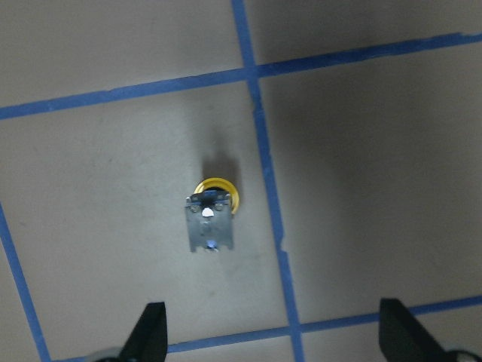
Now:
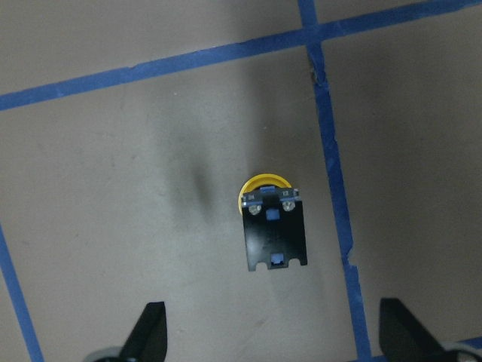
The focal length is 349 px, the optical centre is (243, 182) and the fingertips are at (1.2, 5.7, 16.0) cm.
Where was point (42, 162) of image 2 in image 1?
[39, 160]
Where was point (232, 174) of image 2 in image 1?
[189, 177]
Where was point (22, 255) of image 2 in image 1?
[20, 233]
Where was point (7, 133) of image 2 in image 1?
[11, 136]
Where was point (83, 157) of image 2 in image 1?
[70, 158]
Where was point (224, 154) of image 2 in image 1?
[182, 161]
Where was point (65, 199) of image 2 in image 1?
[57, 190]
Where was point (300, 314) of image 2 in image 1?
[246, 288]
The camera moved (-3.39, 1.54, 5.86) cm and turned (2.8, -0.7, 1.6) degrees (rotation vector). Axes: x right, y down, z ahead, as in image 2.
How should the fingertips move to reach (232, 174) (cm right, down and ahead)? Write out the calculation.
Same point in image 1: (189, 177)
Lens distortion: small
Corrected for the turn = (189, 177) rotated by (-2.8, 0.7, -1.6) degrees = (193, 196)
Disparity in x = 193 - 232 = -39 px
Pixels from centre = 193 - 243 = -50 px
Depth = (focal length * move right - pixels from centre * move ahead) / disparity = (349 * (-3.39) - (-50) * 5.86) / (-39) = (-1183.11 - (-293)) / (-39) = -890.11 / (-39) = 22.8 cm
Right of the camera = (x - centre x) * depth / focal length = (232 - 243) * 22.8 / 349 = -0.7 cm
Down from the camera = (y - centre y) * depth / focal length = (174 - 182) * 22.8 / 349 = -0.5 cm
Offset = (right, down, depth) - fingertips = (-0.7, -0.5, 22.8) - (1.2, 5.7, 16.0) = (-1.9, -6.2, 6.8) cm
Would the fingertips close on that exact spot? no
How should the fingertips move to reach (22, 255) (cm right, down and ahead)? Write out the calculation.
Same point in image 1: (20, 233)
Lens distortion: small
Corrected for the turn = (20, 233) rotated by (-2.8, 0.7, -1.6) degrees = (26, 256)
Disparity in x = 26 - 22 = 4 px, too small to triangulate
Depth ≈ 24.1 cm
Right of the camera = (x - centre x) * depth / focal length = (22 - 243) * 24.1 / 349 = -15.3 cm
Down from the camera = (y - centre y) * depth / focal length = (255 - 182) * 24.1 / 349 = 5.0 cm
Offset = (right, down, depth) - fingertips = (-15.3, 5.0, 24.1) - (1.2, 5.7, 16.0) = (-16.5, -0.7, 8.1) cm
Would the fingertips close on that exact spot? no
